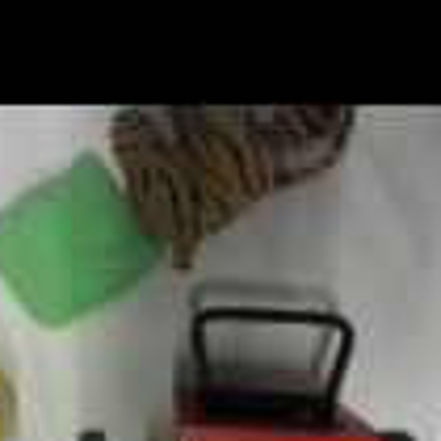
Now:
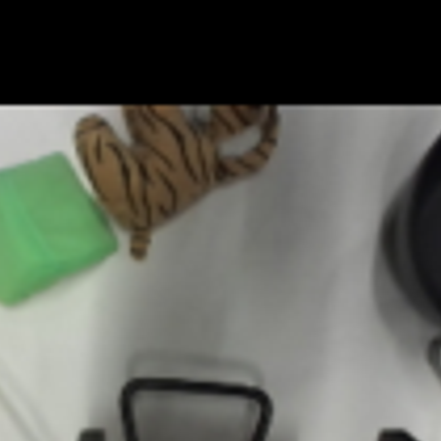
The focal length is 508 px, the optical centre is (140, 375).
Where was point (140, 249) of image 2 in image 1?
[186, 262]
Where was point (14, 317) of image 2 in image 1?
[59, 337]
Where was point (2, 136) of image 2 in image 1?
[26, 141]
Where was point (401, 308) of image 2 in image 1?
out of view
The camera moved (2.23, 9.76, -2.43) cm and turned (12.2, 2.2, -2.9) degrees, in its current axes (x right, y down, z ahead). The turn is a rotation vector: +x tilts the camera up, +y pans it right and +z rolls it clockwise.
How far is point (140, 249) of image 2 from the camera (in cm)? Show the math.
Match in image 1: (186, 262)
Lens distortion: small
Corrected for the turn = (186, 262) rotated by (-12.2, -2.2, 2.9) degrees = (168, 374)
Disparity in y = 374 - 249 = 125 px
Pixels from centre = 374 - 375 = -1 px
Depth = (focal length * move down - pixels from centre * move ahead) / disparity = (508 * 9.76 - (-1) * (-2.43)) / 125 = (4958.08 - 2.43) / 125 = 4955.65 / 125 = 39.6 cm
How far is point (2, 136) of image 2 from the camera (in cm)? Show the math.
Match in image 1: (26, 141)
Lens distortion: small
Corrected for the turn = (26, 141) rotated by (-12.2, -2.2, 2.9) degrees = (23, 255)
Disparity in y = 255 - 136 = 119 px
Pixels from centre = 255 - 375 = -120 px
Depth = (focal length * move down - pixels from centre * move ahead) / disparity = (508 * 9.76 - (-120) * (-2.43)) / 119 = (4958.08 - 291.6) / 119 = 4666.48 / 119 = 39.2 cm
